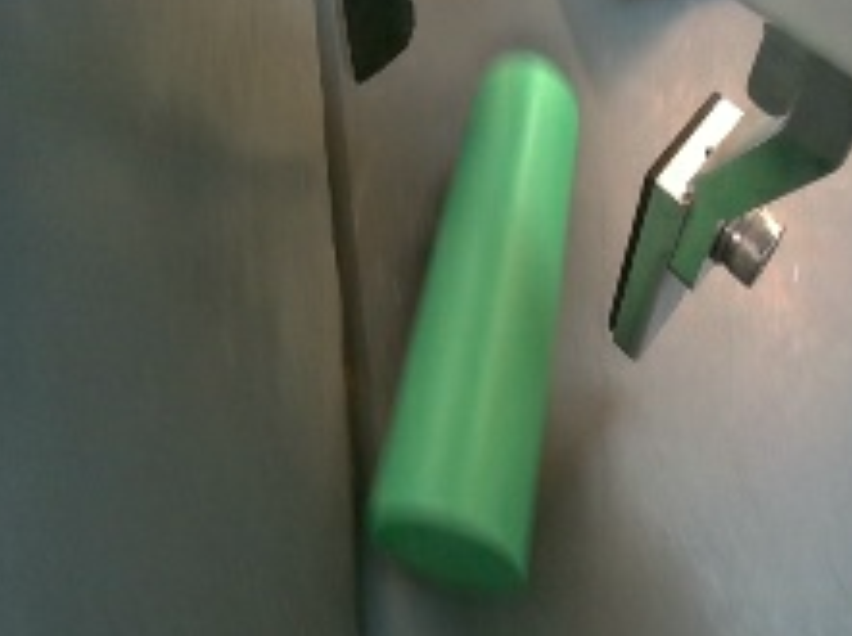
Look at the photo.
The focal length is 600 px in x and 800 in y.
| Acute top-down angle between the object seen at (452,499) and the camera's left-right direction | 75° |
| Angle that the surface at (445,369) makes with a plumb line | 76° |
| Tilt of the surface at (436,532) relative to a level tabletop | 87° |
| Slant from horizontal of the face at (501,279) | 9° |
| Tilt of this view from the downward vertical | 33° |
